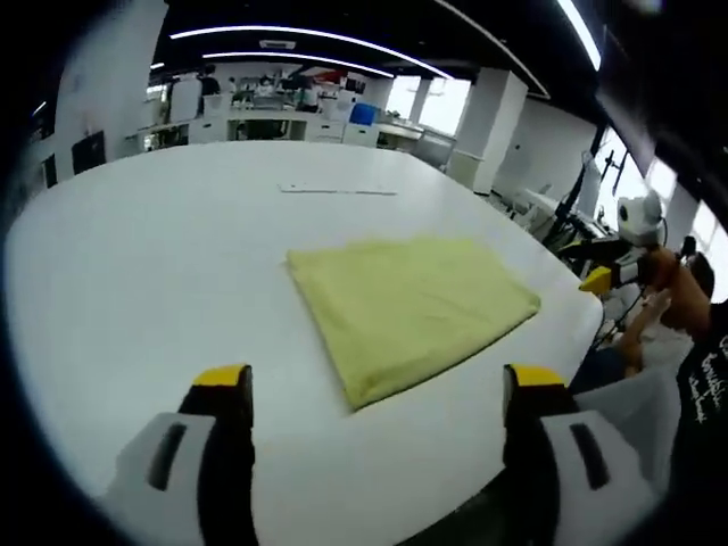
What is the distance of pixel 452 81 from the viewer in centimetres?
459.6

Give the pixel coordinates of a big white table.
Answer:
(137, 262)

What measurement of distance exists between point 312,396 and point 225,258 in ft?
0.700

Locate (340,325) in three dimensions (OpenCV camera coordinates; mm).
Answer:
(-35, 60, 243)

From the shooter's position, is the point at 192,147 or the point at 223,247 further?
the point at 192,147

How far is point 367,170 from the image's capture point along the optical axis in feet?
2.436

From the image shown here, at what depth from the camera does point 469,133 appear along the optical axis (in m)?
3.903

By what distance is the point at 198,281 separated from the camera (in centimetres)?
23.4

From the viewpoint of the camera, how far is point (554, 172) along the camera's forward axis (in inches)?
139.20

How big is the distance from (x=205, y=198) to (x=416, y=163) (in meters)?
0.937

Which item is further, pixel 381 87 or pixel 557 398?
pixel 381 87

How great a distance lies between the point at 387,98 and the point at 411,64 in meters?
1.552

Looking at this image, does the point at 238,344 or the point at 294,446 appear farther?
the point at 238,344

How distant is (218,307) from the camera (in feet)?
0.715

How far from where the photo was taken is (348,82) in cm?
403.8

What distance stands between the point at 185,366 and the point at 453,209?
0.671 m

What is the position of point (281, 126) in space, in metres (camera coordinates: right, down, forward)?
(-1.260, -1.911, 2.657)

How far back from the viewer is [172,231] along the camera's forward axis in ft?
0.934
